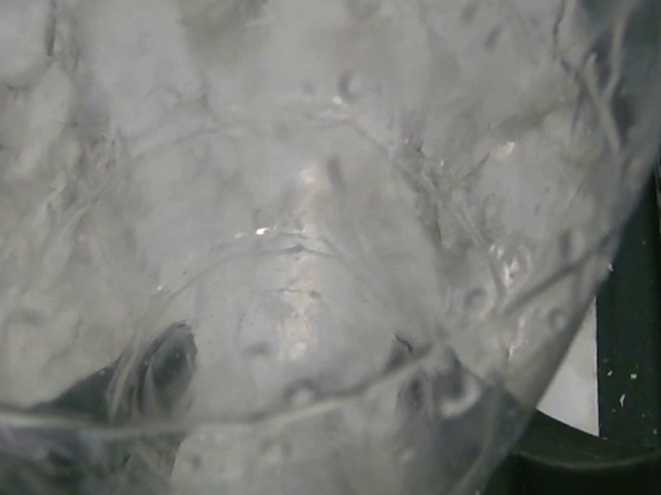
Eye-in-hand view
Of the spot at pixel (155, 6) and the spot at pixel (627, 283), the shallower in depth is the spot at pixel (627, 283).
The spot at pixel (152, 39) lies at roughly 0.326 m from the camera.
As the crow flies, the spot at pixel (167, 77) to the spot at pixel (627, 283) is 0.260 m.
The range from the camera to the spot at pixel (167, 77) is 0.313 m.
From the viewpoint of this photo, the spot at pixel (577, 61) is 0.303 m away.
In this image, the depth of the spot at pixel (482, 115) is roughly 0.298 m.
The camera sees the spot at pixel (560, 165) at a depth of 0.286 m.
